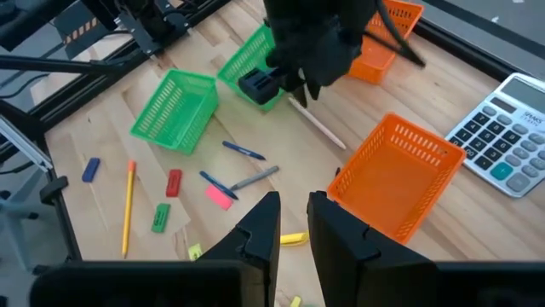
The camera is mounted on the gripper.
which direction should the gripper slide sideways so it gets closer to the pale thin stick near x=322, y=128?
Right
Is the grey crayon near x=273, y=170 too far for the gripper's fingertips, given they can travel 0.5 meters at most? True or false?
False
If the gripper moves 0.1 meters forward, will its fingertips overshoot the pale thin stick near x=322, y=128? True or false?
False
